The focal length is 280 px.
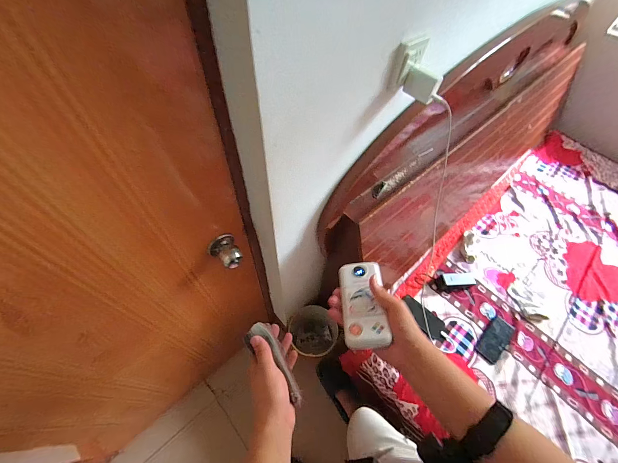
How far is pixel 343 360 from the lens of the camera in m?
1.17

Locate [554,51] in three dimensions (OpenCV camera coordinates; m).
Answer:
(1.191, -0.875, 1.337)

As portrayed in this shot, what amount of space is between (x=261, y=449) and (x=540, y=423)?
0.96 metres

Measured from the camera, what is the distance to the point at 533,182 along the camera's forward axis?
1.38 meters

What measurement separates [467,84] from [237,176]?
912 mm

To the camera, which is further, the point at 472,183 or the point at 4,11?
the point at 472,183

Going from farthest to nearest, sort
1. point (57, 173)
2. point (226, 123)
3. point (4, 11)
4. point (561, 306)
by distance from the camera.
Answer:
point (561, 306), point (226, 123), point (57, 173), point (4, 11)

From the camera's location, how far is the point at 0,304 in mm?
406

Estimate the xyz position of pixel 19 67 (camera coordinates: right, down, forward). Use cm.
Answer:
(-28.2, -16.0, 26.9)

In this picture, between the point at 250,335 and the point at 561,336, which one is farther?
the point at 561,336

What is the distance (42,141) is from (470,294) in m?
1.23

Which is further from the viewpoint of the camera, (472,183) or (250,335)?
(472,183)

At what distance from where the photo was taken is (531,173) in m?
1.41

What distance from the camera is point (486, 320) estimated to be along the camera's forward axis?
1.00 meters

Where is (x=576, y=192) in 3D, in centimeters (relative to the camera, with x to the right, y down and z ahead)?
(131.4, -19.0, 135.3)

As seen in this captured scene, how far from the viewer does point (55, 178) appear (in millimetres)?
350

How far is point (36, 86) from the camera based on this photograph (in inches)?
11.20

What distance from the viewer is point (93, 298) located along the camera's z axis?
51.5 cm

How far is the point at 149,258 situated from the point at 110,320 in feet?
0.60

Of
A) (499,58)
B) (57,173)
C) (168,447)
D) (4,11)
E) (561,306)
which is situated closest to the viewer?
(4,11)

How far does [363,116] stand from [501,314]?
91.5 cm

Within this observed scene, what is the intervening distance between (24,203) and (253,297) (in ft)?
2.88

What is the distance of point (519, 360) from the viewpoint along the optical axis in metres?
0.94
